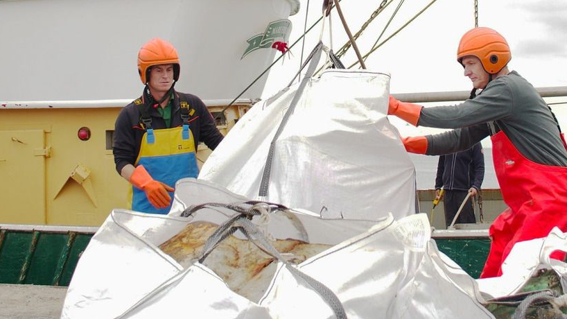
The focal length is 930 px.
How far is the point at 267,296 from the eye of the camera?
286 cm

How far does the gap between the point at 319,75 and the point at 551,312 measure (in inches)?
66.6

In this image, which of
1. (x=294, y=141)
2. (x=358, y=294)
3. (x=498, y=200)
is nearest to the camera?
(x=358, y=294)

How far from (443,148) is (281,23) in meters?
4.48

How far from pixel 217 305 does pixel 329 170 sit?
1.30 m

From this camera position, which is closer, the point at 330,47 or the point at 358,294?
the point at 358,294

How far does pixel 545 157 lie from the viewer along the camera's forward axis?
399cm

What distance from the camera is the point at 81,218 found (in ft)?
25.9

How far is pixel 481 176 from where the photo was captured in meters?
7.70

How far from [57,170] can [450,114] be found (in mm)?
4696

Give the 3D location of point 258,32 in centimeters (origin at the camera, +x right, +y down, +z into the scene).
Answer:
(-22, -112, 818)

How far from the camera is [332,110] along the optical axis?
12.9 feet

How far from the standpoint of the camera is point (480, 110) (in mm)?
3935

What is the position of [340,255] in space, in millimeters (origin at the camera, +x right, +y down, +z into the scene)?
(185, 305, 3000)

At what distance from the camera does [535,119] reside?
401 centimetres

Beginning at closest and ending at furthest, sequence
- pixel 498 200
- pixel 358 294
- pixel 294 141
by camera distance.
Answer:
pixel 358 294, pixel 294 141, pixel 498 200

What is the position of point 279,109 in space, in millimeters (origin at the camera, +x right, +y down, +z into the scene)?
(-15, -219, 4080)

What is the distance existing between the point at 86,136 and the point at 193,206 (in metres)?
4.22

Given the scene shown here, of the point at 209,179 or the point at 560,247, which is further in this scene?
the point at 209,179

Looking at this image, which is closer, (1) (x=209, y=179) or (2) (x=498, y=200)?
(1) (x=209, y=179)

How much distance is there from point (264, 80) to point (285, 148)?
479 centimetres

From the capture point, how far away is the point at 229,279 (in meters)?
3.28

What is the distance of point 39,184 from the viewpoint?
790 cm
